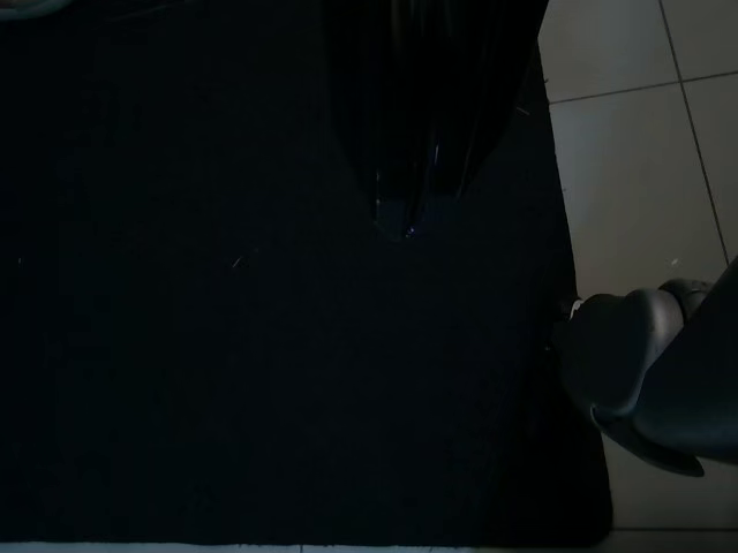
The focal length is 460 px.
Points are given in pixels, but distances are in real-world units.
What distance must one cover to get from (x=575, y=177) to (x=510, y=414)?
300 mm

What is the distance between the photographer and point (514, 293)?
537 millimetres

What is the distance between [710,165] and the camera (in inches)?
21.89

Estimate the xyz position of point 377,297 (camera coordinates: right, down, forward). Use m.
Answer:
(0.009, 0.019, 0.557)

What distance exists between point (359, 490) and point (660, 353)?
0.36 meters

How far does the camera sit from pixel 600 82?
1.968ft

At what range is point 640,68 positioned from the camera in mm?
599

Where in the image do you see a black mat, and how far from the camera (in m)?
(230, 347), 0.570 m

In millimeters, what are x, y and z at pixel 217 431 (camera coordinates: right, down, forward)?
(-184, 180, 546)

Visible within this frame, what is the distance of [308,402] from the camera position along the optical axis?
0.54 metres

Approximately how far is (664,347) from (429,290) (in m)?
0.31

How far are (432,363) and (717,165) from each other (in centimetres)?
42.6

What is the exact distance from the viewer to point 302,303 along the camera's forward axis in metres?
0.57

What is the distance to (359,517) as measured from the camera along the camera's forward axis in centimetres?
49.9

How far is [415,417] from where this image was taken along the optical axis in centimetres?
51.7
